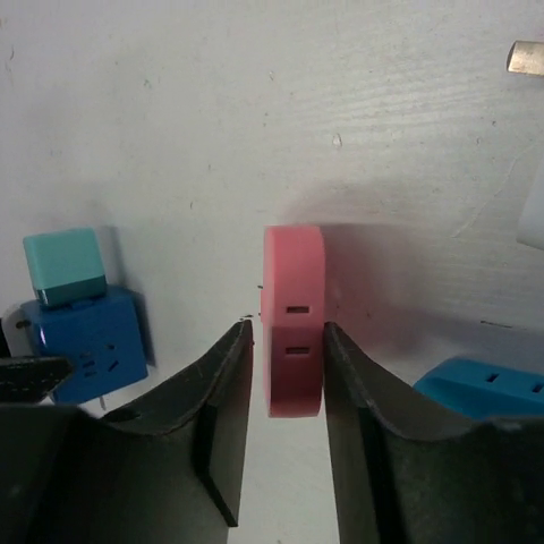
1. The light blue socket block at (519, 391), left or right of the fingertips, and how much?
right: 6.7 cm
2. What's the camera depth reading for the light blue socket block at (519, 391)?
~12.6 cm
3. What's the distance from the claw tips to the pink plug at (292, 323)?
~1.0 cm
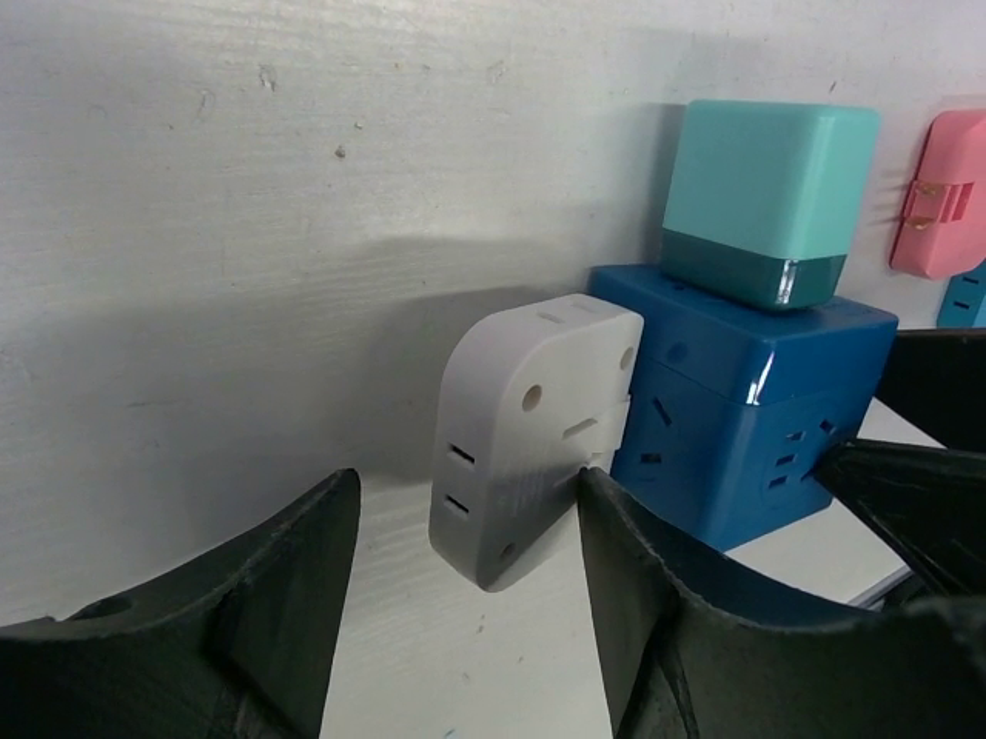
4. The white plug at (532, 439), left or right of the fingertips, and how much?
right: 1.4 cm
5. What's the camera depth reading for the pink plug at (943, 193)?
~22.7 cm
